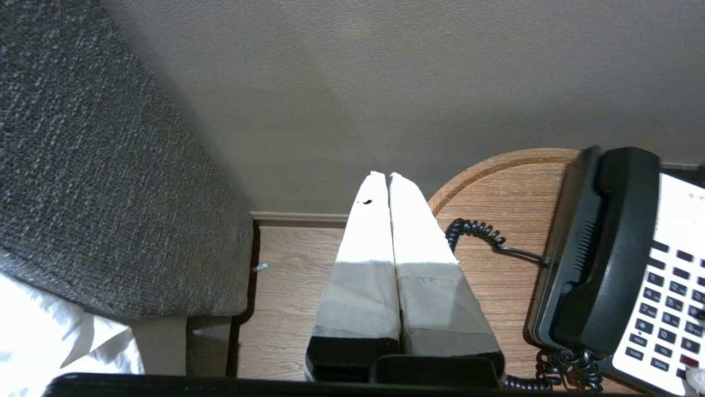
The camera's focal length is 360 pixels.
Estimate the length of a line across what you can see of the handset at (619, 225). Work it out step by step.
True span: about 19.8 cm
Opposite edges: (584, 348), (641, 149)
Apparent span = sqrt((641 - 584)^2 + (348 - 149)^2) = 207 px
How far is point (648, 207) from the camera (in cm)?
32.7
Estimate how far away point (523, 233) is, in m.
0.395
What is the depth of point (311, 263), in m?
1.001
